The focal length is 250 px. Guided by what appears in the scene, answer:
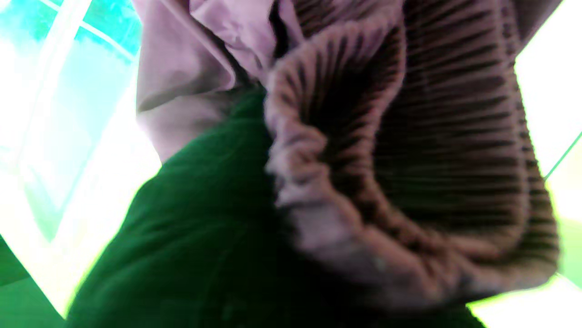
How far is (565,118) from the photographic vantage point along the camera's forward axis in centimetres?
38.2

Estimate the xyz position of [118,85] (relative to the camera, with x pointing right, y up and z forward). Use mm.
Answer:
(-407, 174, 573)

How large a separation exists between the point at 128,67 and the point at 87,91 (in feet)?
0.393

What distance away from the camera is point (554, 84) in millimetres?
387

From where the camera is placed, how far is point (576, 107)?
0.376m

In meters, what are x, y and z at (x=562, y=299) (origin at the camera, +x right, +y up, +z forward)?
(0.407, -0.211, 0.365)

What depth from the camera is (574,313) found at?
0.354 m

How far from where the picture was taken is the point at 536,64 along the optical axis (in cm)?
39.7

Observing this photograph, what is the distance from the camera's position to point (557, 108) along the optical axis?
0.387m

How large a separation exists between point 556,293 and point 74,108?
39.53 inches

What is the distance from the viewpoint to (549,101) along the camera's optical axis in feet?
1.280

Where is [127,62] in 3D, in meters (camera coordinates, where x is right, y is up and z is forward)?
(-0.385, 0.228, 0.573)

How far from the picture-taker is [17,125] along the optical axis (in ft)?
1.961

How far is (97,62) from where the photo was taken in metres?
0.585

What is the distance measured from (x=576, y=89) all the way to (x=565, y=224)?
211mm
